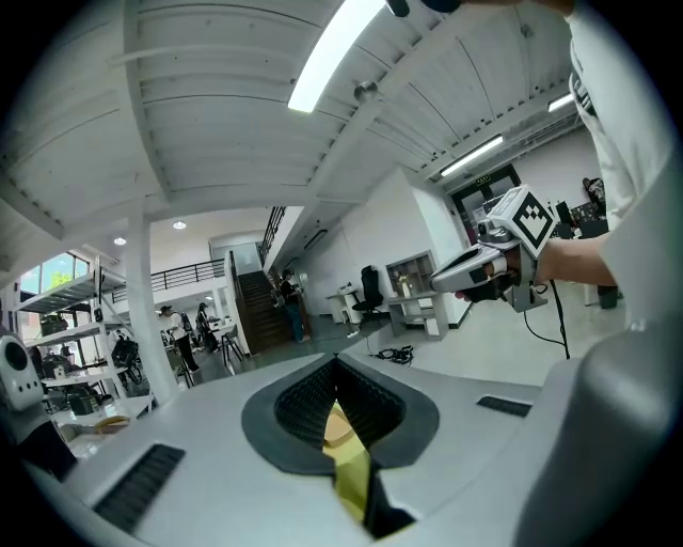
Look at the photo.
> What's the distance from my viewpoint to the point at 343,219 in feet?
12.2 feet
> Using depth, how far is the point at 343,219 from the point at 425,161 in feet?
7.0 feet
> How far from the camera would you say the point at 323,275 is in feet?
16.0 feet
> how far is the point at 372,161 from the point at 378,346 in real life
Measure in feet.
9.6 feet
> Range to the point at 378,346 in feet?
8.1 feet
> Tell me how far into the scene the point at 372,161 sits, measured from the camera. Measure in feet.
7.1 feet
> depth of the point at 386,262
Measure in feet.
9.8 feet
